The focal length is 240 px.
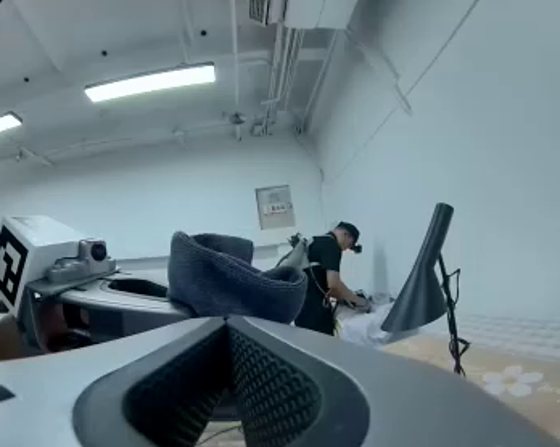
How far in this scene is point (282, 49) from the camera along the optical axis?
199.6 centimetres

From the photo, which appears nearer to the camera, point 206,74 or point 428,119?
point 428,119

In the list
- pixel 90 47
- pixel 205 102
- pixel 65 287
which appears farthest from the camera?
pixel 205 102

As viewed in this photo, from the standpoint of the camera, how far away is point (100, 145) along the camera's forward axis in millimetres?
2618

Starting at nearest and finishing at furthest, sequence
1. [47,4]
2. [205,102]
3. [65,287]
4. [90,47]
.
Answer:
[65,287] → [47,4] → [90,47] → [205,102]

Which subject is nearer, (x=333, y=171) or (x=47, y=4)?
(x=47, y=4)

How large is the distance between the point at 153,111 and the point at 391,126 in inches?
105.32

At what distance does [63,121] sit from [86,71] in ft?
2.973

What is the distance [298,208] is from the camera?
317.0 cm

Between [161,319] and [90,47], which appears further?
[90,47]

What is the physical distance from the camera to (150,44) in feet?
5.866

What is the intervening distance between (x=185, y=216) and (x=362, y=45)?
8.661 feet

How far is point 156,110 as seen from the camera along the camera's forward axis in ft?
8.415

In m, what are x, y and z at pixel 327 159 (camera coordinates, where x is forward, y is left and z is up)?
(3.015, -0.610, 0.785)

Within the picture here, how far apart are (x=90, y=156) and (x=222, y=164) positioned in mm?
2030

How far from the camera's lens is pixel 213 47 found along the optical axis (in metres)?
2.012

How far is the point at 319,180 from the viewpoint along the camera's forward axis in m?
3.274

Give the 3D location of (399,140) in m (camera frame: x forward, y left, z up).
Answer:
(1.723, -0.914, 0.593)

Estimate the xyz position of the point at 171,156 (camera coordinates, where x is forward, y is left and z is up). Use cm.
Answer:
(300.2, 147.1, 91.2)

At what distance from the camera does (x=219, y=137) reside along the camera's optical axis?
3173 mm

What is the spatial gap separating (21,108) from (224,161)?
279.8cm

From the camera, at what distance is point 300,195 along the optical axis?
3.204 metres

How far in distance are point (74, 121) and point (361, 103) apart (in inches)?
134.40
